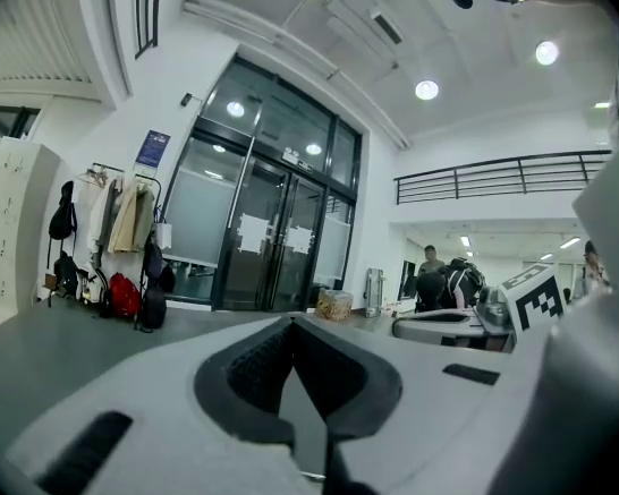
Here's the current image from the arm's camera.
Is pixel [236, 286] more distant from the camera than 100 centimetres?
yes
